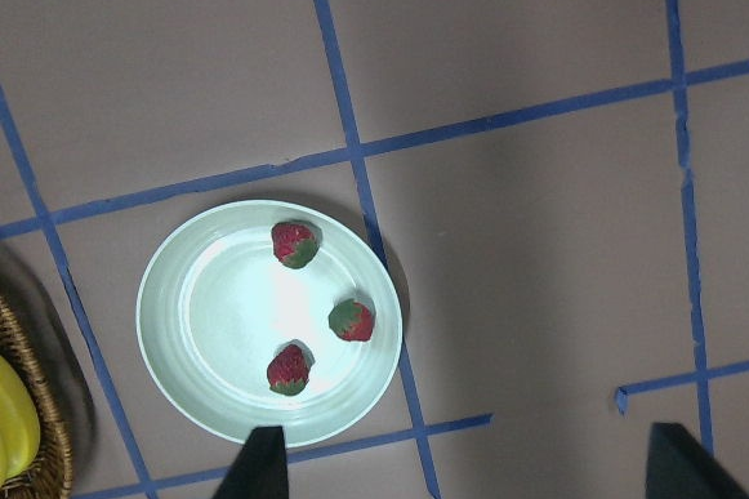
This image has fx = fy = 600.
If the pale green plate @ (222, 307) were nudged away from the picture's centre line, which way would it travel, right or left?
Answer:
left
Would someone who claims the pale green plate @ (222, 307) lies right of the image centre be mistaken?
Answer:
yes
